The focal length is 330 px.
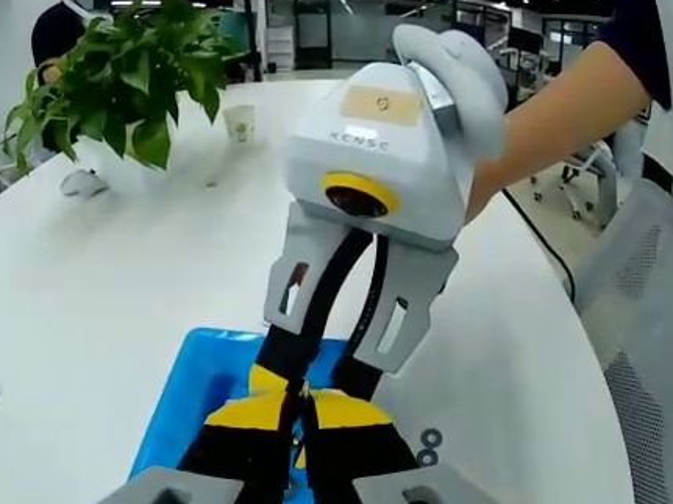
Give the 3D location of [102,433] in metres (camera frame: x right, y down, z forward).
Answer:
(-0.172, 0.142, 0.175)

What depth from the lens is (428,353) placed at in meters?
0.260

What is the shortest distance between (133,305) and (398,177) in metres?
0.304

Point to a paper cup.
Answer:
[241,122]

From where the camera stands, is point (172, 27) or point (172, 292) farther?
point (172, 27)

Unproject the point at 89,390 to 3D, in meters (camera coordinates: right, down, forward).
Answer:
(-0.203, 0.121, 0.202)

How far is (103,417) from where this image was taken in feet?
0.612

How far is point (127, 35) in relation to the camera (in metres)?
0.329

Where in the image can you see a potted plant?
(125, 77)

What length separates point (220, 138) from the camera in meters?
0.706

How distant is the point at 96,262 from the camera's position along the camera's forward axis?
0.337 metres

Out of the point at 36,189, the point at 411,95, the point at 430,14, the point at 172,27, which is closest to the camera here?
the point at 411,95

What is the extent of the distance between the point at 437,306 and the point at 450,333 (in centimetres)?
3.3

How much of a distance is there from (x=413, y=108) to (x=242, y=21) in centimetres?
171.5

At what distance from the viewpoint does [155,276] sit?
323mm

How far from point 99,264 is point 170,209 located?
142 millimetres

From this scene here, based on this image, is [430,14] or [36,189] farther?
[430,14]

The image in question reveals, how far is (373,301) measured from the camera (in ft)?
0.498

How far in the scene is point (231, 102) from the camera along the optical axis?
1.062m
